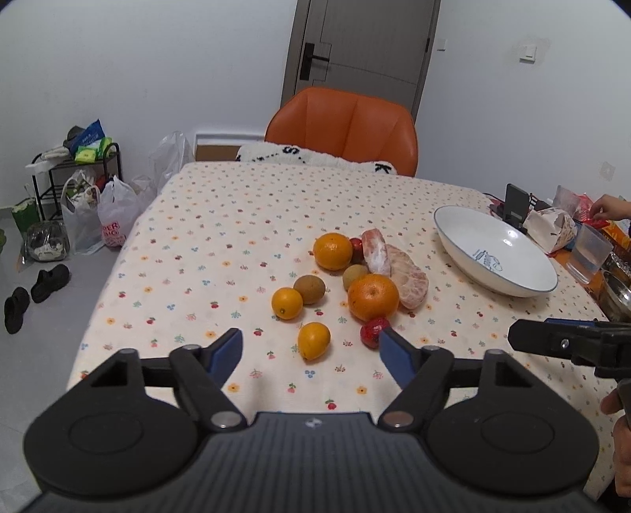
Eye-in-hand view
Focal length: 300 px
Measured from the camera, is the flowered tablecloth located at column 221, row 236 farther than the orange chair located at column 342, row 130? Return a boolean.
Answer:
false
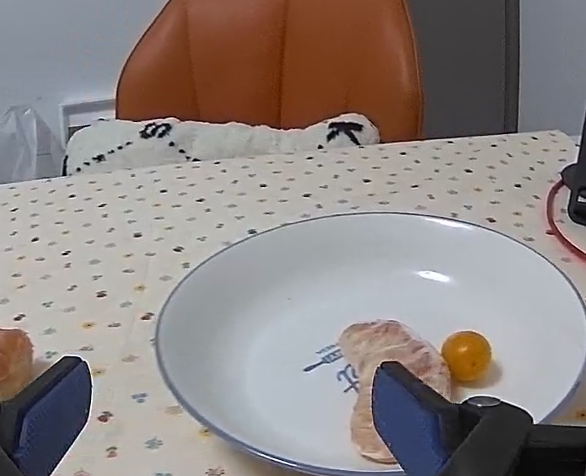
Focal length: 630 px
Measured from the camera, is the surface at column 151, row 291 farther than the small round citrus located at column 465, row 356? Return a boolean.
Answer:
true
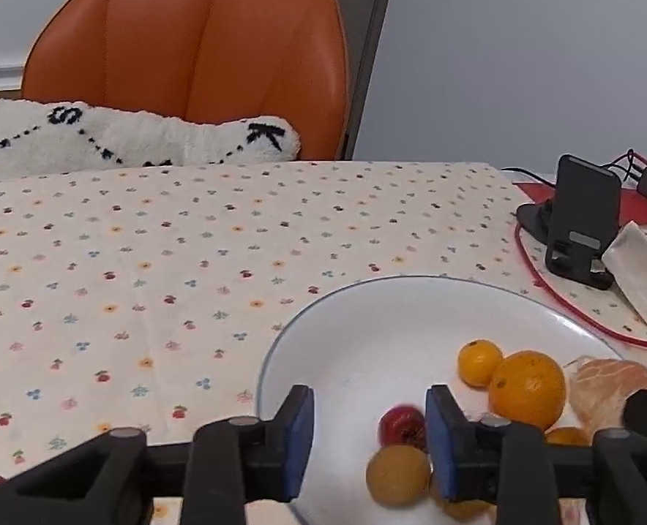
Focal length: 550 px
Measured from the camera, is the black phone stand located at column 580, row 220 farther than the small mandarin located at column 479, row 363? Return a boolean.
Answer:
true
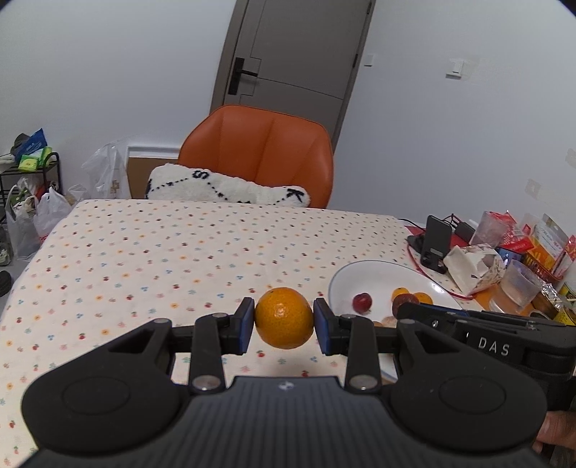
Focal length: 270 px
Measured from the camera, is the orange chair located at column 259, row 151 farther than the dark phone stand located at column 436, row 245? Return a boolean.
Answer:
true
